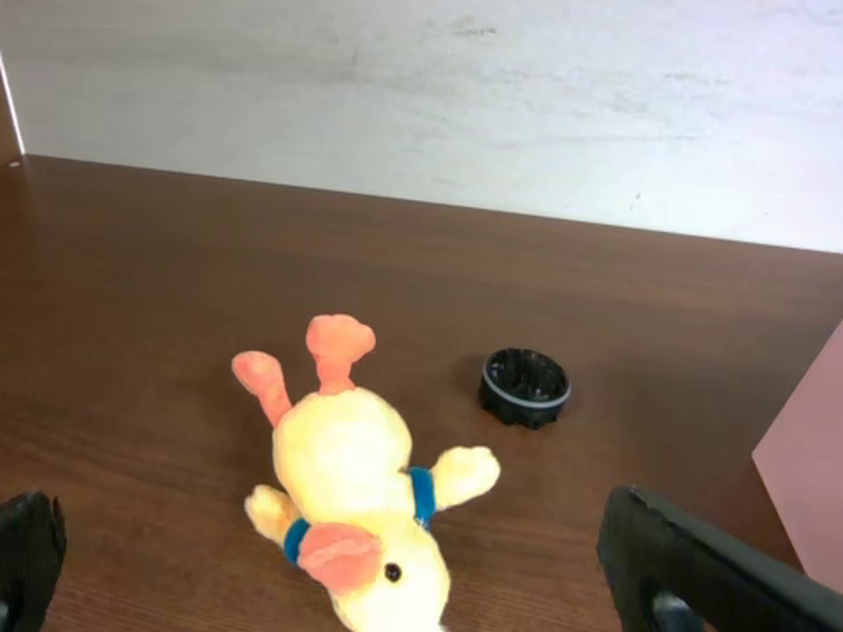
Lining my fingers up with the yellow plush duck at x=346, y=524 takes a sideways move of 0.5 centimetres to the right.
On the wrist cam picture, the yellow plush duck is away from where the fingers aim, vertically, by 10.2 centimetres down.
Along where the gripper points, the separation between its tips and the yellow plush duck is 9.7 centimetres.
